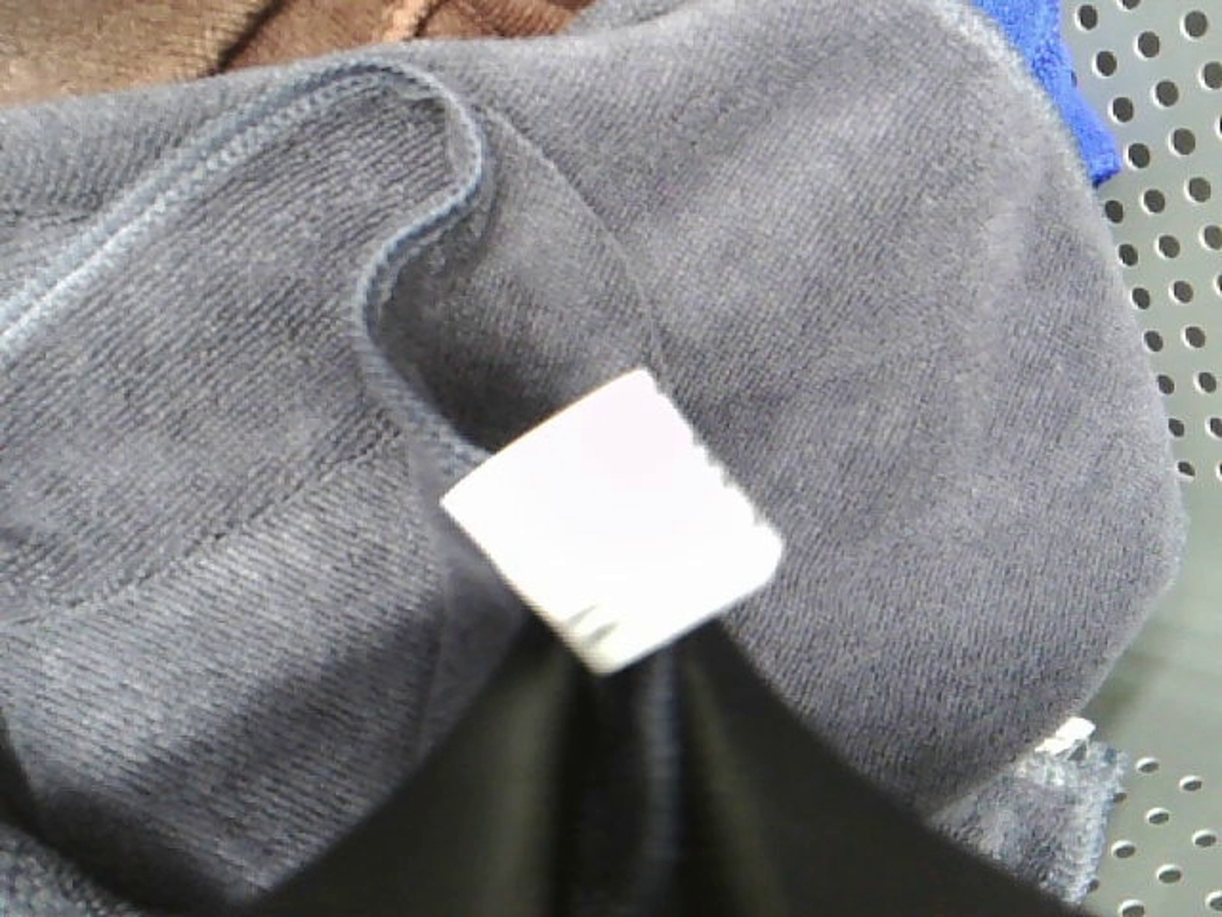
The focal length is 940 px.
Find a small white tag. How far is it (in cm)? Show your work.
Location: (604, 514)
Edges: (528, 601), (708, 456)
Apparent size = sqrt((708 - 528)^2 + (601 - 456)^2) = 231 px
True size ≈ 2.4 cm
Distance = focal length * true size / apparent size = 940 * 2.4 / 231 = 9.8 cm
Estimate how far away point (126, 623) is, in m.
0.133
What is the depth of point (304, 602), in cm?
14.1
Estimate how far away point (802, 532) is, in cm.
16.8
